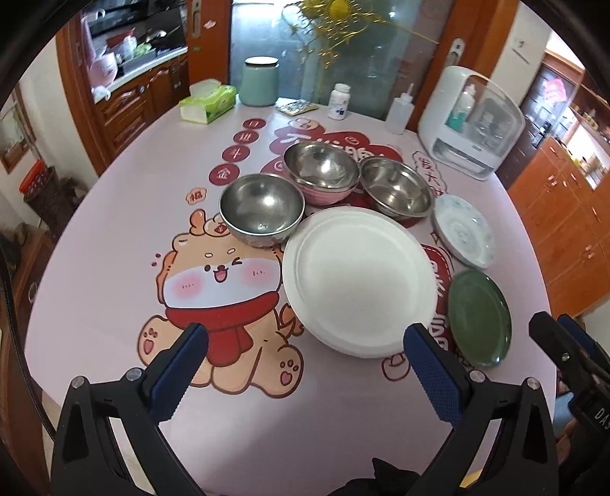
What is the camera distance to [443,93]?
1.337 ft

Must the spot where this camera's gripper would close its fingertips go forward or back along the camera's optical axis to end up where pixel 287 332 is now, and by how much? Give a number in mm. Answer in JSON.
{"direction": "forward", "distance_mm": 148}

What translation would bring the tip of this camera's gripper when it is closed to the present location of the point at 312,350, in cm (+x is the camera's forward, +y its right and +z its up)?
(14.0, 1.1, -7.7)

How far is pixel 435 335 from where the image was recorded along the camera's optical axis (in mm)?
297

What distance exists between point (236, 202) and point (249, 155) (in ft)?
0.58

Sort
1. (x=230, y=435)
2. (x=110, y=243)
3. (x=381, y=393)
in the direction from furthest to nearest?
(x=110, y=243)
(x=381, y=393)
(x=230, y=435)

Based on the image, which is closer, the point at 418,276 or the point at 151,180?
the point at 418,276

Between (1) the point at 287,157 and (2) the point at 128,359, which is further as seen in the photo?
(1) the point at 287,157

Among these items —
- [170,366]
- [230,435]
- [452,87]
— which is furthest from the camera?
[452,87]

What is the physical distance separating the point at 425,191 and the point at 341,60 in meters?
0.49

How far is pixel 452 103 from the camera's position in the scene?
38.6 cm

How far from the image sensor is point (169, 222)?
332mm

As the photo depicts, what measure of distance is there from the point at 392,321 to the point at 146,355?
1.090 ft

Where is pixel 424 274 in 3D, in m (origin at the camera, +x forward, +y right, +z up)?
(0.327, 0.185, -0.023)

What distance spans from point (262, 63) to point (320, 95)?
233mm

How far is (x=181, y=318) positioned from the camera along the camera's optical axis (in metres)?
0.27

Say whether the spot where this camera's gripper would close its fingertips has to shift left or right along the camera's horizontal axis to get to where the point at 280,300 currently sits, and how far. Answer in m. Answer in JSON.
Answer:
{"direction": "left", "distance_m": 0.030}

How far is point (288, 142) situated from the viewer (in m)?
0.47

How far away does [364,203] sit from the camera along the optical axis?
1.329ft

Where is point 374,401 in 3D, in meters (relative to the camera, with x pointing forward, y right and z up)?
(0.244, 0.089, -0.177)

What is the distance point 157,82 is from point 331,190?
1.64 metres

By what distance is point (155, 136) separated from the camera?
0.45 metres

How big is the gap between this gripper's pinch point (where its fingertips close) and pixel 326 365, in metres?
0.17

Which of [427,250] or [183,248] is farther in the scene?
[427,250]

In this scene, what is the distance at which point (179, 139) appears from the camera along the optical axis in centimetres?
44.9

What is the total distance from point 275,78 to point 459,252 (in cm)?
61.8

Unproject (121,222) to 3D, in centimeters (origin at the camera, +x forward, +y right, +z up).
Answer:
(32.0, -32.1, 6.4)
